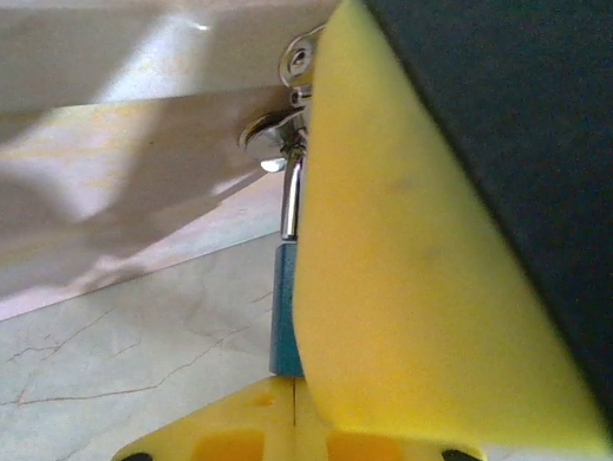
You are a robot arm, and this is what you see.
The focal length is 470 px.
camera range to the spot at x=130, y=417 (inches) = 4
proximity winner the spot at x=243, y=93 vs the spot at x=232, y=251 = spot at x=243, y=93
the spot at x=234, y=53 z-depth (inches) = 3
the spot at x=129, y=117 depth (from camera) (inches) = 3
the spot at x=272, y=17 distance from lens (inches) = 3
